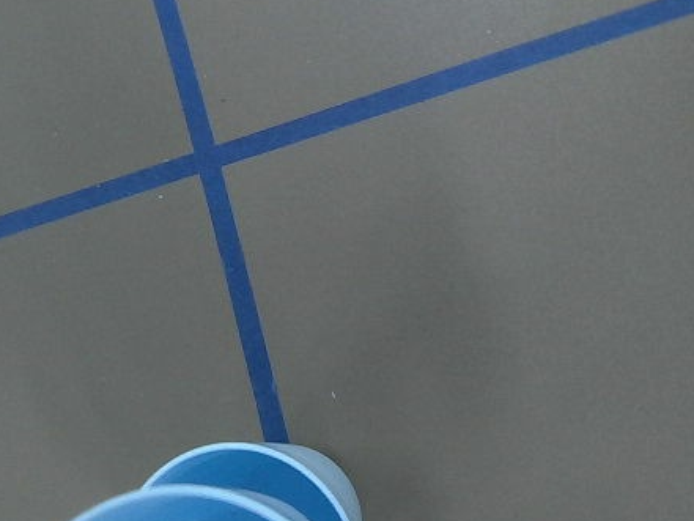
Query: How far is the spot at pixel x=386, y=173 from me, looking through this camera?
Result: around 30.5 cm
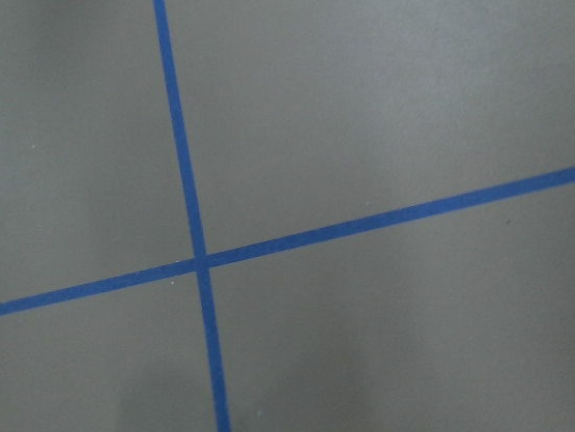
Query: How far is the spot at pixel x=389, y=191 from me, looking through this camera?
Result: around 34.3 cm
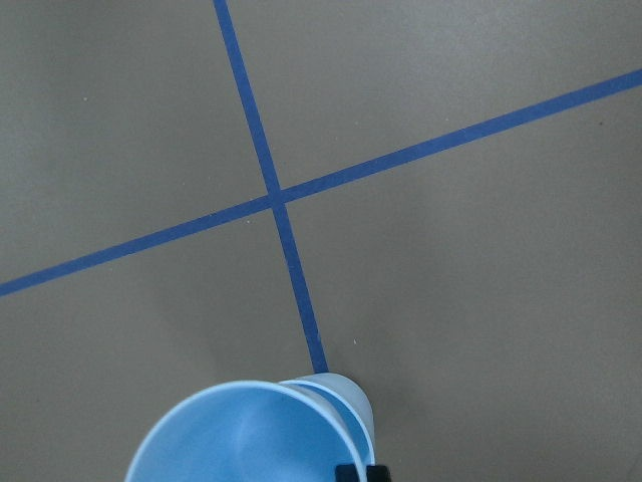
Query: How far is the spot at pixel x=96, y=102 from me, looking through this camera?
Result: around 37.4 cm
